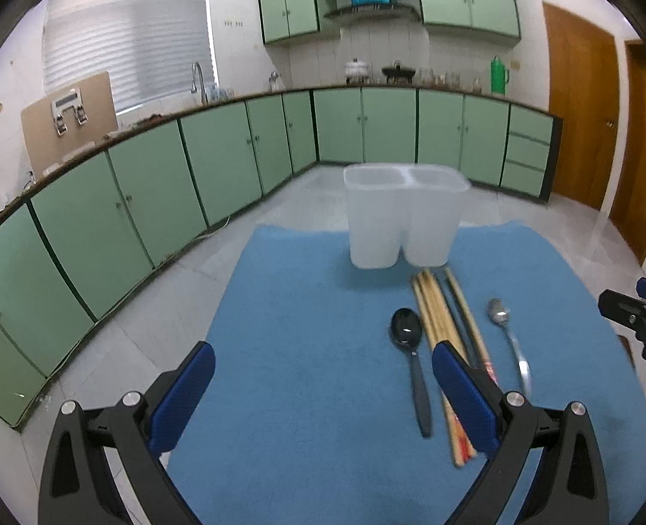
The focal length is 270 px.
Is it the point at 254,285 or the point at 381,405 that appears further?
the point at 254,285

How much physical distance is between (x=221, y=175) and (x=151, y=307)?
2.781 feet

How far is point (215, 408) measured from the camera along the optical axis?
20.5 cm

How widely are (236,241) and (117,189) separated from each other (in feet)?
2.367

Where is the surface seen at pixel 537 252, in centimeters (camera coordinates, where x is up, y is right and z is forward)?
(2.1, 36.5, 34.2)

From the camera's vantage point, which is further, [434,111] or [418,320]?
[434,111]

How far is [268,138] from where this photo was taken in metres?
1.695

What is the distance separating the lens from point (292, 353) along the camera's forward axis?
252 mm

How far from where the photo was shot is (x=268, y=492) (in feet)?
0.466

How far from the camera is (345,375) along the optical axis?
8.93 inches

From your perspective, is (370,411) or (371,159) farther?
(371,159)

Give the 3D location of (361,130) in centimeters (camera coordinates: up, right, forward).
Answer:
(112.0, 32.6, 204.0)

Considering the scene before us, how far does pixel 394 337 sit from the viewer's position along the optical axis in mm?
250

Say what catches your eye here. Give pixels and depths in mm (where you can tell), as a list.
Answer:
- blue tabletop (306, 403): 208 mm
- steel spoon (498, 314): 252 mm
- white holder (402, 218): 294 mm
- blinds (125, 54)

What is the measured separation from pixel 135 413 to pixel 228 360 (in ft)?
0.672

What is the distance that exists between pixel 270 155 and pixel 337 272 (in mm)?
1662

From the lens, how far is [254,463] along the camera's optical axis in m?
0.163

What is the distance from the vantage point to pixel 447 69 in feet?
5.675
